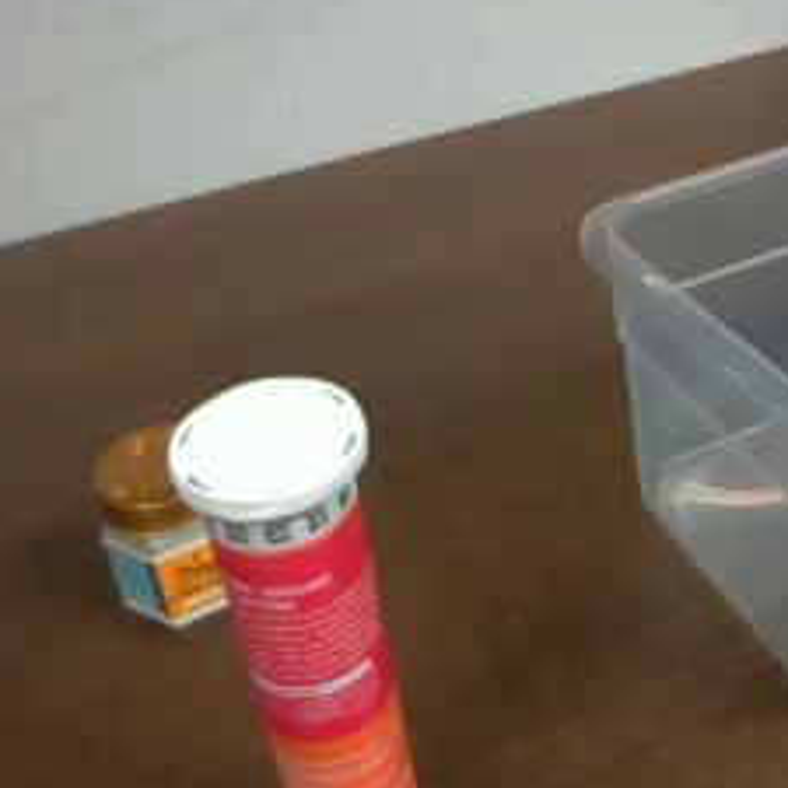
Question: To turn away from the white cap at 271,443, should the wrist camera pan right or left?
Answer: right

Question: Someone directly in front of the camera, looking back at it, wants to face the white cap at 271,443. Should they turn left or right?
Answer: right

